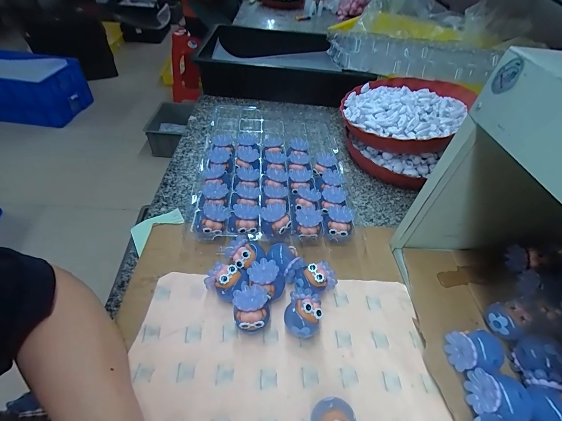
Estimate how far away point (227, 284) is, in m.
0.33
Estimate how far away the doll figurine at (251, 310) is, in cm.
32.8
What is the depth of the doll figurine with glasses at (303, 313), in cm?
33.2
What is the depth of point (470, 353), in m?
0.29
